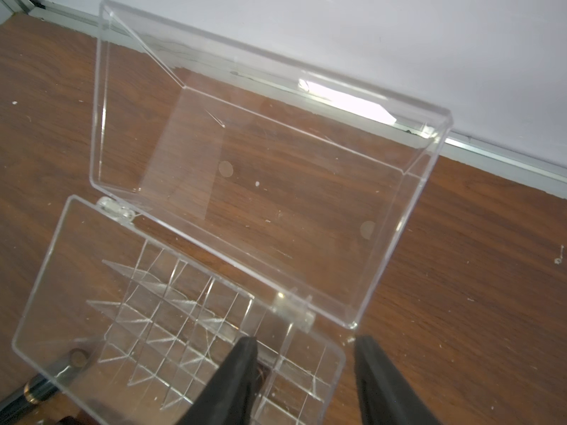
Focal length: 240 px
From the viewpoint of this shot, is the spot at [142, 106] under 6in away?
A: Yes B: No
B: No
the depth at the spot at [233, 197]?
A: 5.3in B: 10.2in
B: 10.2in
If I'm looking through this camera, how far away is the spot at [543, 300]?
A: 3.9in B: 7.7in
B: 7.7in
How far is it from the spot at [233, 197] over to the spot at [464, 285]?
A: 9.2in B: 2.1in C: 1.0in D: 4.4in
A: 9.2in
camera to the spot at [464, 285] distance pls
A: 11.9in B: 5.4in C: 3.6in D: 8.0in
D: 8.0in
